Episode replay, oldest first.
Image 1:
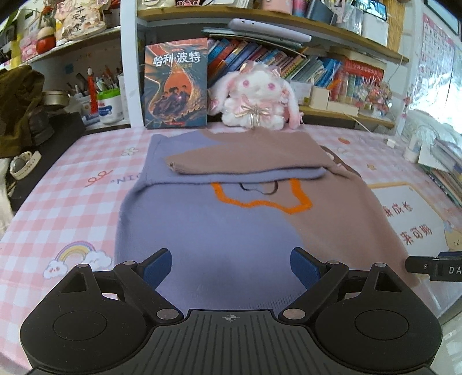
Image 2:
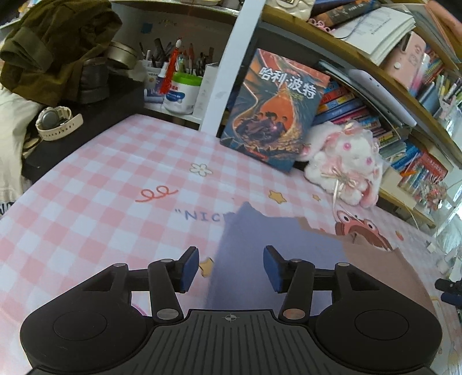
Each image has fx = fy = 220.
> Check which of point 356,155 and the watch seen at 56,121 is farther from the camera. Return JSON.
{"result": "point 356,155"}
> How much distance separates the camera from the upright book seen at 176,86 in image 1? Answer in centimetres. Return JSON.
{"result_cm": 46.1}
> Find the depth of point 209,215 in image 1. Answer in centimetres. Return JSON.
{"result_cm": 26.2}
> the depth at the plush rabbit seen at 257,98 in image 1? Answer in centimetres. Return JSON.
{"result_cm": 47.2}
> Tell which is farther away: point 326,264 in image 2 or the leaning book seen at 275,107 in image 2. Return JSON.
{"result": "leaning book seen at 275,107 in image 2"}
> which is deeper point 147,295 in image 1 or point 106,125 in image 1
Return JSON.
{"result": "point 106,125 in image 1"}
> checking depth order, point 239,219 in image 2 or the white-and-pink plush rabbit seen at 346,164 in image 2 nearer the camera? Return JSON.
{"result": "point 239,219 in image 2"}
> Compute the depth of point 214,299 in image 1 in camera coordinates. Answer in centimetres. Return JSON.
{"result_cm": 18.2}
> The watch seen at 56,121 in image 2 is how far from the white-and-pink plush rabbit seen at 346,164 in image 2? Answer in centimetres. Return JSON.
{"result_cm": 57.6}
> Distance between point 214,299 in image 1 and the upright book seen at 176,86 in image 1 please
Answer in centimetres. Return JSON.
{"result_cm": 47.3}
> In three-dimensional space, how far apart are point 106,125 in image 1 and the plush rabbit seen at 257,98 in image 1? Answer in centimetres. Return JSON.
{"result_cm": 45.9}
